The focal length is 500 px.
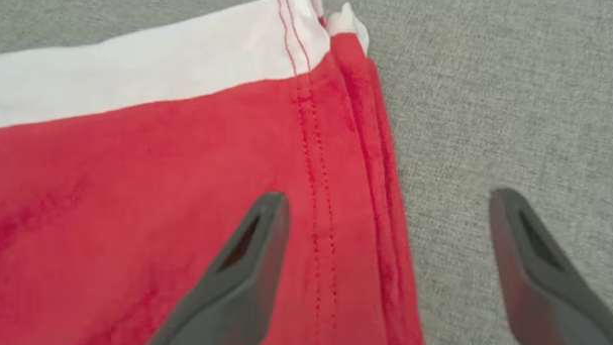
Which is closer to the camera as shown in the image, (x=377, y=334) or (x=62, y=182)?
(x=377, y=334)

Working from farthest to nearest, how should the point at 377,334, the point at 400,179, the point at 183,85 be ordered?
the point at 183,85 > the point at 400,179 > the point at 377,334

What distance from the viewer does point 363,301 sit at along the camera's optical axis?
5.33 inches

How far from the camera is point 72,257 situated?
15.8cm

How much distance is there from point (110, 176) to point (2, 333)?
53 mm

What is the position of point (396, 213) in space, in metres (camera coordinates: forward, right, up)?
(0.147, 0.027, -0.012)

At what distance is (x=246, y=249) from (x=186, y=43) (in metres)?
0.116

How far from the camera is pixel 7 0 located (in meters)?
0.228

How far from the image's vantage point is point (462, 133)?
15.8 cm

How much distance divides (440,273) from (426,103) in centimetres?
5.9

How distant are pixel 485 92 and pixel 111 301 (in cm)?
13.3

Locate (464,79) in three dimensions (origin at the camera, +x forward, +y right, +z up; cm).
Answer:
(16.8, 5.5, 3.2)

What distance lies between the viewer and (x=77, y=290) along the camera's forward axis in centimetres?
15.3

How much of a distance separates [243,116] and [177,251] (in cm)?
4.8

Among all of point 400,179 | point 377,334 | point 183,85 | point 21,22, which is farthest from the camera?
point 21,22

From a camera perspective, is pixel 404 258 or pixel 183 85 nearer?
pixel 404 258

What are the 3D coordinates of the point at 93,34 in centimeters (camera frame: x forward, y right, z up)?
(20.7, -8.3, 5.4)

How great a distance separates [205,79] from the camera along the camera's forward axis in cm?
17.8

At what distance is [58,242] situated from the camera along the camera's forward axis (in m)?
0.160

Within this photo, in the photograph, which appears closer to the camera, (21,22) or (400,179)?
(400,179)

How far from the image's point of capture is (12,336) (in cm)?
15.0

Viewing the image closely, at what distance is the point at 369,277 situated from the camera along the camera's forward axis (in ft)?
0.452

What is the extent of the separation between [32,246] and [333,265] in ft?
0.302
